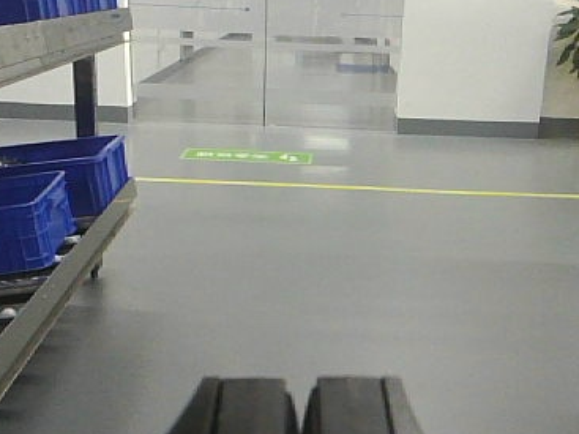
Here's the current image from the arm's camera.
Operator: Work out how far the spot at pixel 76,46 is from the camera's viewpoint. Answer in a sentence.
Robot: I'd estimate 1.8 m.
Operator: How far is the spot at pixel 360,297 from me, looking through this camera? Tell me briefly.
Robot: Roughly 2.6 m from the viewpoint.
Operator: Between the spot at pixel 239,401 and the spot at pixel 541,347, how much farther out is the latter? Tell me briefly.
Robot: Something like 2.1 m.
Operator: The spot at pixel 232,226 is how far from the camera? Tell me briefly.
Robot: About 3.2 m.
Operator: Give me the direct distance from the spot at pixel 541,347 to the spot at pixel 76,46. Tell me briefly.
Robot: Approximately 1.5 m.
Operator: What is the distance between the camera and the spot at pixel 22,147? Tell me briefly.
Robot: 2.3 m from the camera.
Operator: Tell me the distance between the camera and the spot at pixel 376,363. Answer in a sentence.
Robot: The camera is 2.1 m from the spot at pixel 376,363.
Operator: How long would a straight line from the spot at pixel 360,297 to the spot at pixel 376,363 be? Tell me briefly.
Robot: 0.4 m
